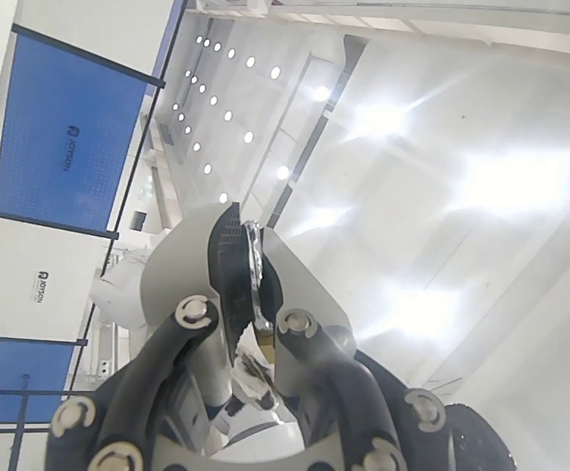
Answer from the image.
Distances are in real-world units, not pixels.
* **point (91, 171) to point (545, 15) dist:** 17 feet
* **point (117, 47) z distance from camera:** 8 feet
* **sensor-to-point (539, 71) distance:** 15 feet
* **farther one between point (91, 171) and point (424, 350):** point (424, 350)
